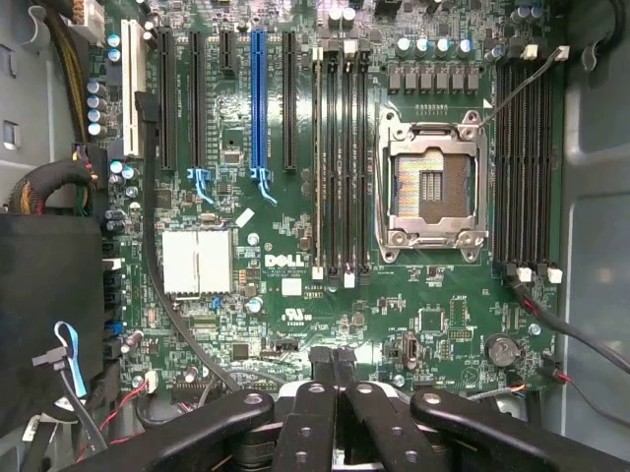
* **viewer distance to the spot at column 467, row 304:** 26.9 cm
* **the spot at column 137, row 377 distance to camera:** 26.8 cm
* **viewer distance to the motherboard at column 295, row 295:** 26.7 cm
